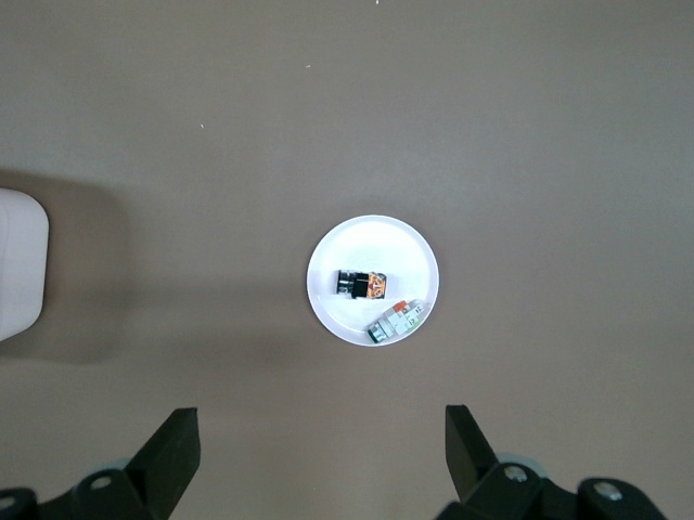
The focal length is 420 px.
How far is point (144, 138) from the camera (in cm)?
57.5
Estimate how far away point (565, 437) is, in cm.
62.7
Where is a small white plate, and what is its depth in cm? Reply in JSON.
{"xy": [370, 243], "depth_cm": 59.4}
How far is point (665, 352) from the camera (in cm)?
62.2
